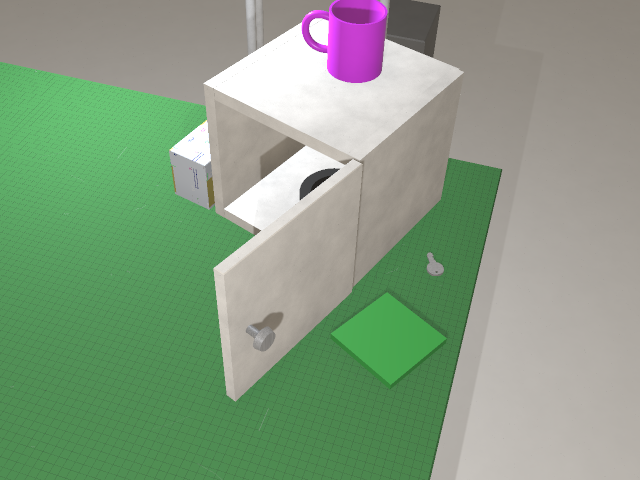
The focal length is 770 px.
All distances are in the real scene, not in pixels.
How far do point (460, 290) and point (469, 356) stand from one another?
82.0 cm

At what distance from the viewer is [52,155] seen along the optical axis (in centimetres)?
120.6

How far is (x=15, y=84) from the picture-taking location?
1341 millimetres

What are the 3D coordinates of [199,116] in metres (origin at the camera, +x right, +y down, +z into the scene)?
(-0.202, -0.207, 1.289)

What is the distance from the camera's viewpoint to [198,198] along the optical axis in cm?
112.4

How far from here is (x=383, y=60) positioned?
1.02 metres

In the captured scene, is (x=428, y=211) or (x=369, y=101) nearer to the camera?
(x=369, y=101)

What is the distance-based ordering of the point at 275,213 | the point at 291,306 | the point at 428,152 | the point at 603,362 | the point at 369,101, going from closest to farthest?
the point at 291,306, the point at 369,101, the point at 428,152, the point at 275,213, the point at 603,362

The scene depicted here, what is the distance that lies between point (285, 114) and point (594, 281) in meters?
1.32

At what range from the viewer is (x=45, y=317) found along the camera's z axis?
0.98 meters

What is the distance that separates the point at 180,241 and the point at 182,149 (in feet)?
0.43

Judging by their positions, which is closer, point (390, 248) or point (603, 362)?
point (390, 248)

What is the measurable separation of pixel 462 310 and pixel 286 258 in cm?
29.4

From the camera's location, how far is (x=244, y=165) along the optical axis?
43.16 inches

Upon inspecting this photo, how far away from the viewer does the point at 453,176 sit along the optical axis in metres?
1.20

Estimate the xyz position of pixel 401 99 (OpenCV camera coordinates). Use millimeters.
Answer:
(101, -175, 954)

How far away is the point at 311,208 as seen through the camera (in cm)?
81.6
